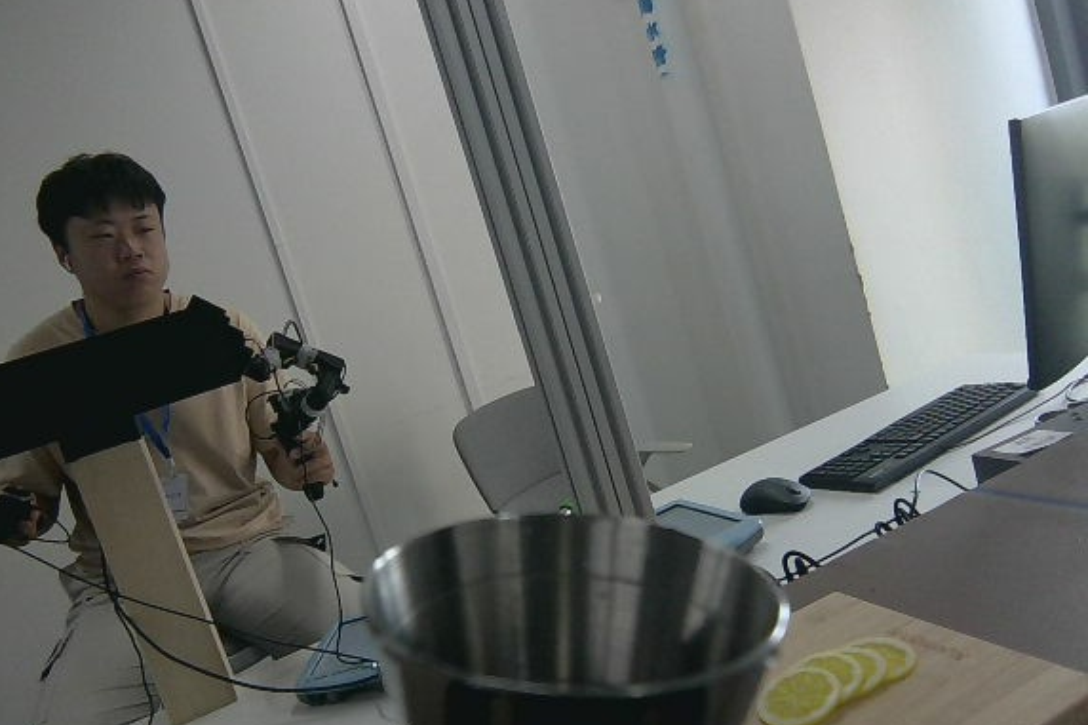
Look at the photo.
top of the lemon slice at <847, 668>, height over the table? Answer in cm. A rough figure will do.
It reaches 13 cm.
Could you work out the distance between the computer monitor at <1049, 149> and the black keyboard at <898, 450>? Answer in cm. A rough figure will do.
About 50 cm apart.
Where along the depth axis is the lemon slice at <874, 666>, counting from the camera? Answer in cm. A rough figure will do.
The camera is 61 cm from the lemon slice at <874, 666>.
